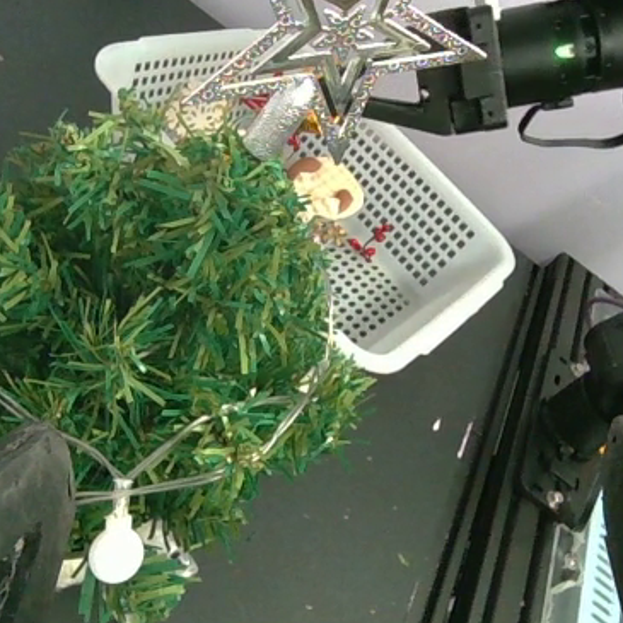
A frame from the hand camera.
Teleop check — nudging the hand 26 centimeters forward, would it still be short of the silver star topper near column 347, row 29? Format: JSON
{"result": false}

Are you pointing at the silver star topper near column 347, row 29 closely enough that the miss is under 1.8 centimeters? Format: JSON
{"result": false}

